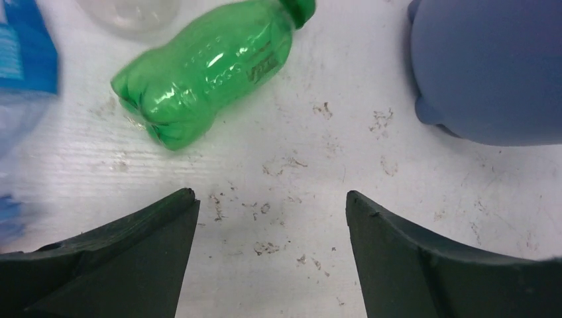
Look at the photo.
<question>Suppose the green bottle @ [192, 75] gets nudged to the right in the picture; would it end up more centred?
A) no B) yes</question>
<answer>B)</answer>
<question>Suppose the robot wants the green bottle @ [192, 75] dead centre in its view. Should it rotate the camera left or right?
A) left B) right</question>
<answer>A)</answer>
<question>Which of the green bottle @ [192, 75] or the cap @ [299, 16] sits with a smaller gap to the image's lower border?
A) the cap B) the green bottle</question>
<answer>B)</answer>
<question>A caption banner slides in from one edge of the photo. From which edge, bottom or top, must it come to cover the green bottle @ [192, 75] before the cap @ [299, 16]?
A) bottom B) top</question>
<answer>A)</answer>
